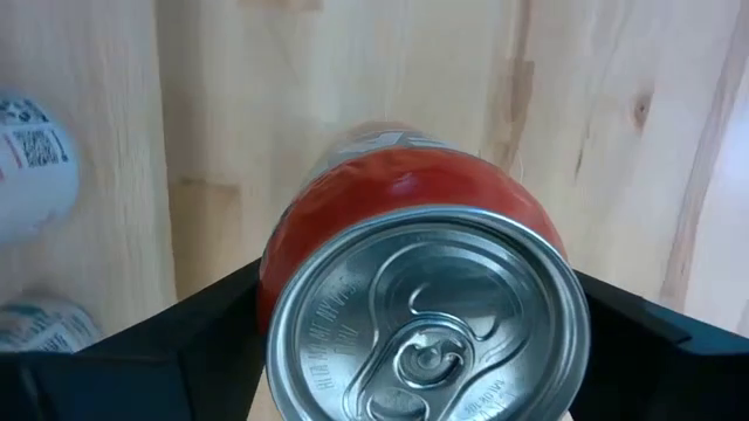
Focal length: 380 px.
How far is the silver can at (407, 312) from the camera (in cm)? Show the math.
Physical span ≈ 5.9 cm
Edge pixels: (274, 313), (586, 312)
Span in pixels = √((586 - 274)² + (313 - 312)²) = 312 px
Depth = focal length · physical span / span in pixels = 380 · 5.9 / 312 = 7.2 cm
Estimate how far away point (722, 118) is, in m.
0.208
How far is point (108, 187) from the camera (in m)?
0.172
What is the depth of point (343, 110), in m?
0.207
